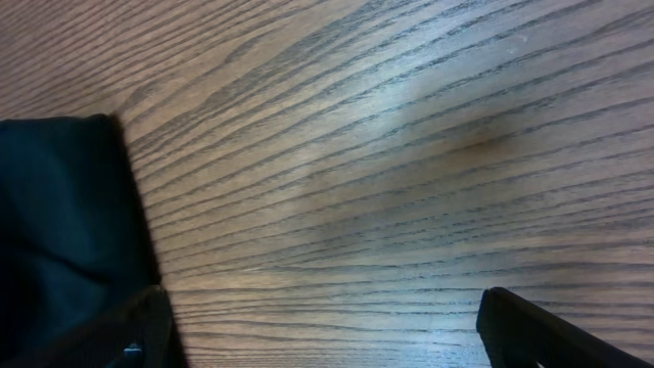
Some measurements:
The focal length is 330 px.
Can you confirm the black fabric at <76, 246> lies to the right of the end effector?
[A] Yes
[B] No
[B] No
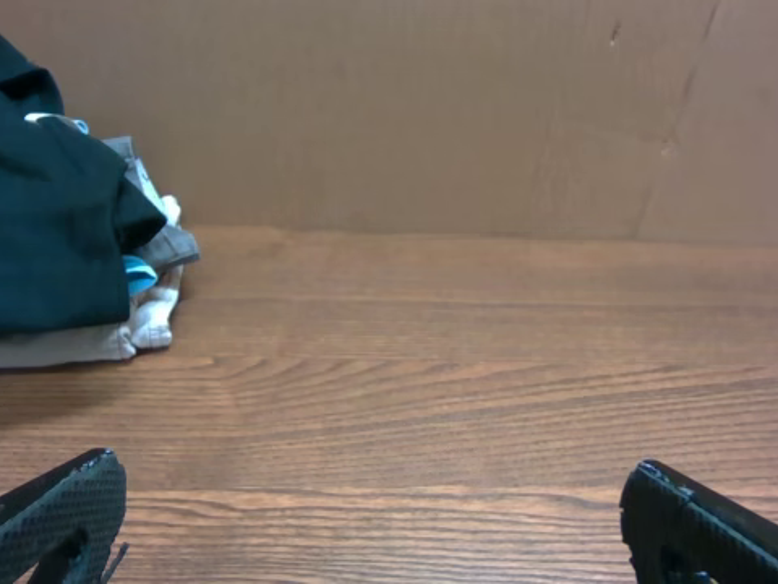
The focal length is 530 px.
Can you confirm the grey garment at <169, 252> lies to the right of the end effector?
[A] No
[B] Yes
[A] No
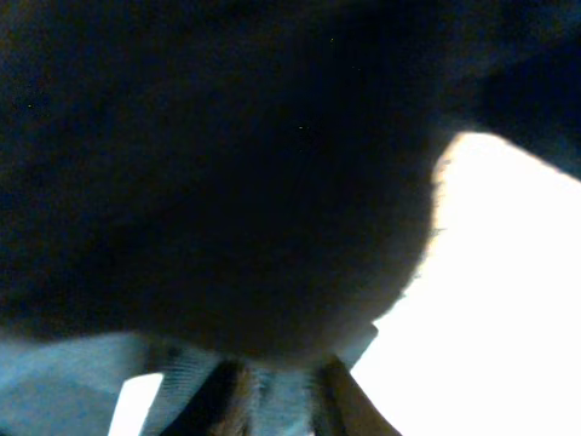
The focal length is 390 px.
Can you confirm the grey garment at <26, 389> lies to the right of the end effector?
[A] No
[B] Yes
[A] No
